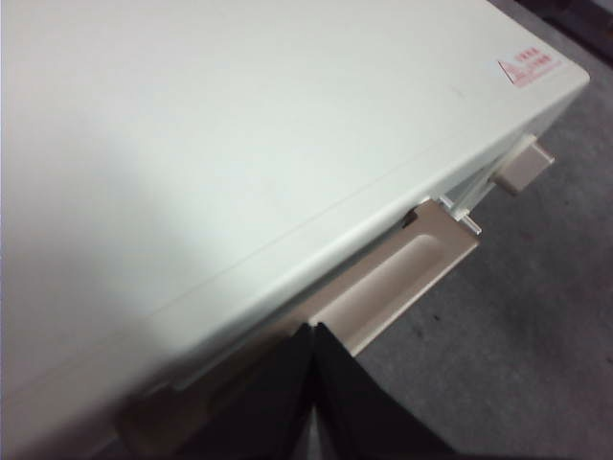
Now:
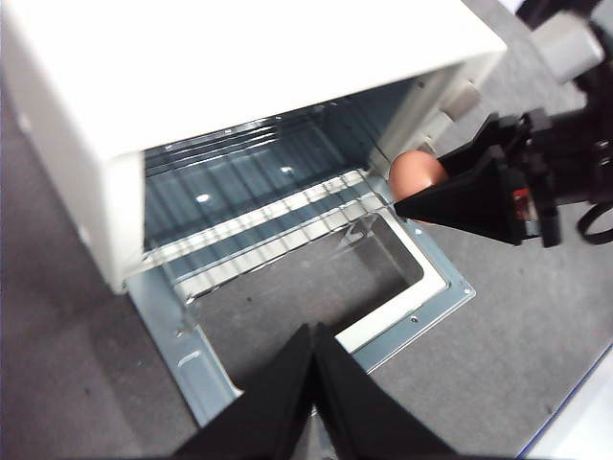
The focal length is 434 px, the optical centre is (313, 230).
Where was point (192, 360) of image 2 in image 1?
out of view
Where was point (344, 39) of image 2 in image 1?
[322, 128]
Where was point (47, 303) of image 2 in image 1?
out of view
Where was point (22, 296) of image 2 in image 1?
out of view
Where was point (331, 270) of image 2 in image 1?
hidden
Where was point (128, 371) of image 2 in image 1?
out of view
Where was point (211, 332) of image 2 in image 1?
out of view
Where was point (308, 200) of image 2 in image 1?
hidden
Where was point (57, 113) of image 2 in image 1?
out of view
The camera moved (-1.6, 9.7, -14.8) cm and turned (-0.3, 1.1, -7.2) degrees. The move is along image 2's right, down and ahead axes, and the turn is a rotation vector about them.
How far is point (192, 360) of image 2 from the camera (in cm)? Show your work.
Match in image 1: out of view, so can't triangulate
Depth by eye ≈ 33.3 cm
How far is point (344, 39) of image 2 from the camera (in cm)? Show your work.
Match in image 1: (322, 128)
Lens distortion: small
With the camera's turn undone = (322, 128) rotated by (0.3, -1.1, 7.2) degrees = (327, 127)
Parallax in y = 127 − 39 = 88 px
Pixels from centre = 127 − 230 = -103 px
Depth = (focal length × move down − pixels from centre × move ahead) / parallax = (434 × 9.7 − (-103) × (-14.8)) / 88 = (4209.8 − 1524.4) / 88 = 2685.4 / 88 = 30.5 cm
